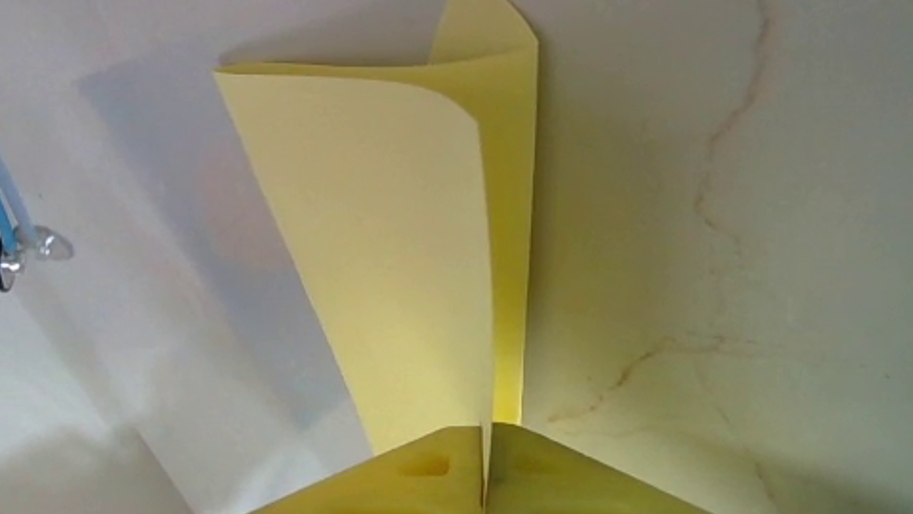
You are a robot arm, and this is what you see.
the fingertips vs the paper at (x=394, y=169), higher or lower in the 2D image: lower
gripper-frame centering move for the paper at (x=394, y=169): 1.3 cm to the left, 2.7 cm up
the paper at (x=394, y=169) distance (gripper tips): 4.3 cm
